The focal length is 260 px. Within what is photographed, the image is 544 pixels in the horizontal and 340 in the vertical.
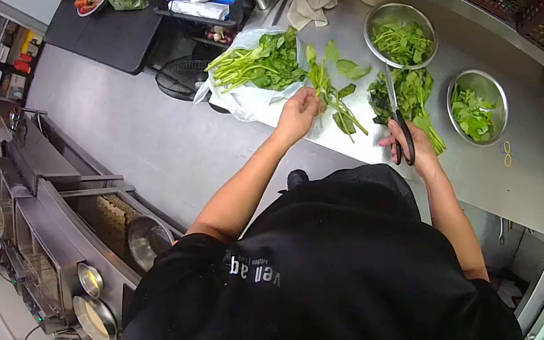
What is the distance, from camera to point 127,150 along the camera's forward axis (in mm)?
1801

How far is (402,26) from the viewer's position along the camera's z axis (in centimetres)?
54.7

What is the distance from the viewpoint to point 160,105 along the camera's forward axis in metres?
1.70

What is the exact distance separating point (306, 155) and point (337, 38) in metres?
0.85

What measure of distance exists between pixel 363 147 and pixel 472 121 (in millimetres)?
285

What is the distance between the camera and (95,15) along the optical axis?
2.927ft

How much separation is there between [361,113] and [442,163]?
0.817ft

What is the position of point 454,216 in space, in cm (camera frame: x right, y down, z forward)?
(31.0, 9.1, 36.6)

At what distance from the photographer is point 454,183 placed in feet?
1.87

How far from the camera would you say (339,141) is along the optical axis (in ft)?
2.04

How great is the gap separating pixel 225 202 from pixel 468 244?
0.42 meters

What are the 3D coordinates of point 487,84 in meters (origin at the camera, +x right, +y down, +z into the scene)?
(0.578, -0.216, 0.495)

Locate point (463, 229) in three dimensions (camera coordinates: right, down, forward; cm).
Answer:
(32.4, 11.4, 35.4)

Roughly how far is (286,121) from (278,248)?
0.894ft

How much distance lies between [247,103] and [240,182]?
279 mm

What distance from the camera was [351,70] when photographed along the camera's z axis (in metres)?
0.44

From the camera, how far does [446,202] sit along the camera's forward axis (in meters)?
0.38

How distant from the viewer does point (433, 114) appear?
0.57 m
